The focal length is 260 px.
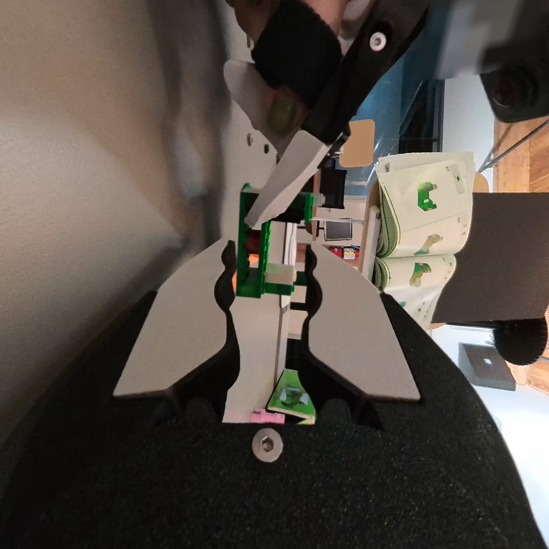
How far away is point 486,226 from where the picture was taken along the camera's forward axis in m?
0.519

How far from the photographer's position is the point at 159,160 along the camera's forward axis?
0.104 meters

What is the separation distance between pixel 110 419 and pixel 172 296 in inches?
1.58

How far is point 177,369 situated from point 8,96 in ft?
0.232

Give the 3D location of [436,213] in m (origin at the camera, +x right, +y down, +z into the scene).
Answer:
(0.279, -0.106, 0.454)

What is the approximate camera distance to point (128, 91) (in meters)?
0.085

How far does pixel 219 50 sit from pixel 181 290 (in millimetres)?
148

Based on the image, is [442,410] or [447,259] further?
[447,259]

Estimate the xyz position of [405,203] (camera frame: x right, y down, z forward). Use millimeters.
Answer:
(216, -119, 434)

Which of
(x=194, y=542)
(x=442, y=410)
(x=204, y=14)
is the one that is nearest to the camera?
(x=194, y=542)

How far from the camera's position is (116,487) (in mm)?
45

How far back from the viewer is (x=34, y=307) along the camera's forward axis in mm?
63

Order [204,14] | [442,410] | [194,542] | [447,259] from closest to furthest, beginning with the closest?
[194,542], [442,410], [204,14], [447,259]

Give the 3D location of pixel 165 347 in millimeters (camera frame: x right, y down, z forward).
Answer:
(-30, 20, 73)

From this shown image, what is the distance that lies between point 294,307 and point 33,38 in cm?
169.3

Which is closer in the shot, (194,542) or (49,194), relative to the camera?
(194,542)

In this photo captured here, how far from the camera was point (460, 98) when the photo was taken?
3.719m

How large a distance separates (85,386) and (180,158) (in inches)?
3.86

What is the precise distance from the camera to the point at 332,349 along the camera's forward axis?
0.074 meters

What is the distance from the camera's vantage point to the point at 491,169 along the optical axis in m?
3.600

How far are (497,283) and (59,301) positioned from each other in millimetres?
739

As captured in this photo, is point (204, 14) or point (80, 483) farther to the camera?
point (204, 14)

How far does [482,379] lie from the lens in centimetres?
314.9
